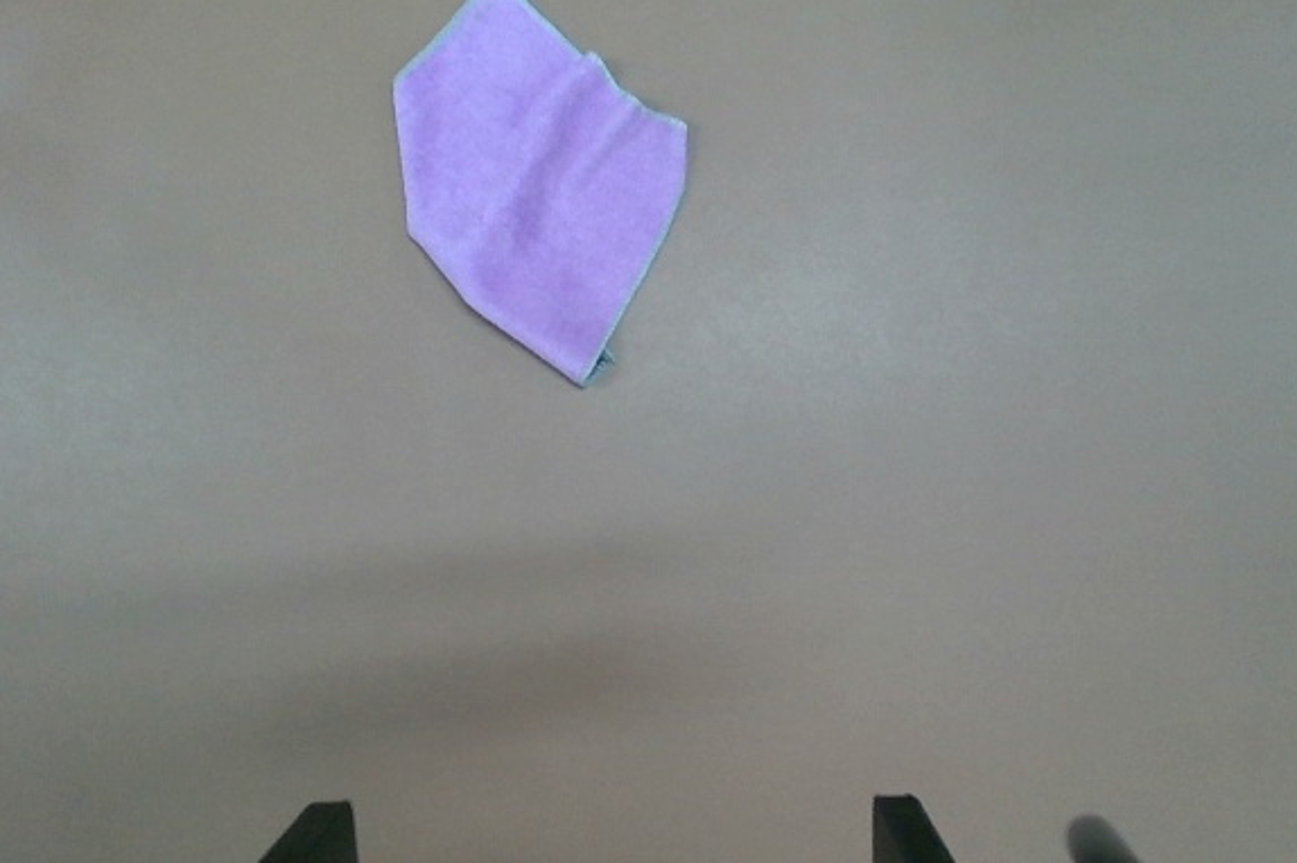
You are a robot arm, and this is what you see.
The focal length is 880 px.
<question>Would you say the cloth is wider than 9 cm?</question>
<answer>Yes.</answer>
<question>I want to know how far the cloth is from the camera. Reply in plain English.</question>
<answer>The cloth sits about 60 cm away.</answer>
